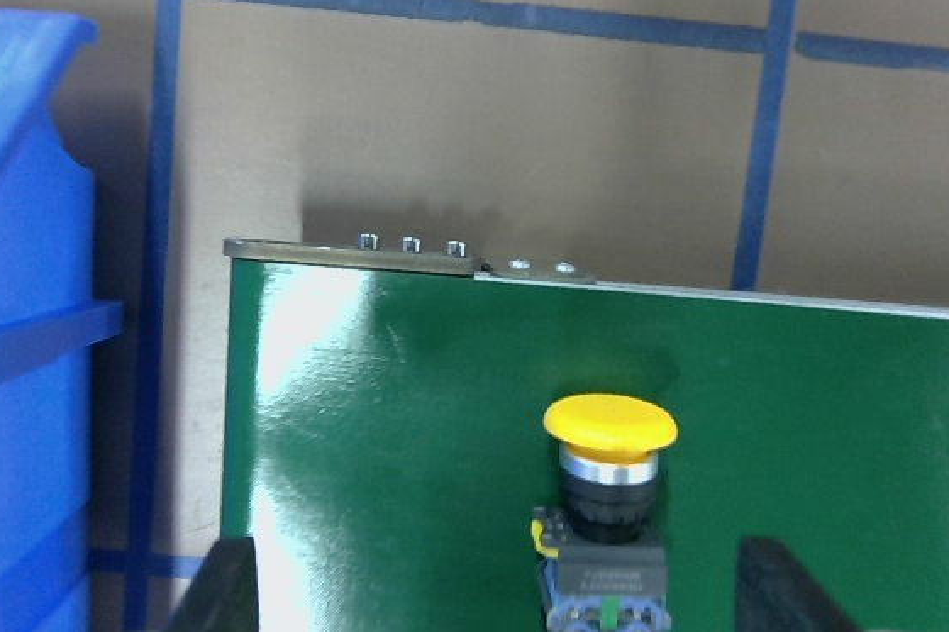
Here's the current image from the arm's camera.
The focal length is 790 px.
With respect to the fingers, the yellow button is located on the right.
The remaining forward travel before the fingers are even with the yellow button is 8.9 cm.
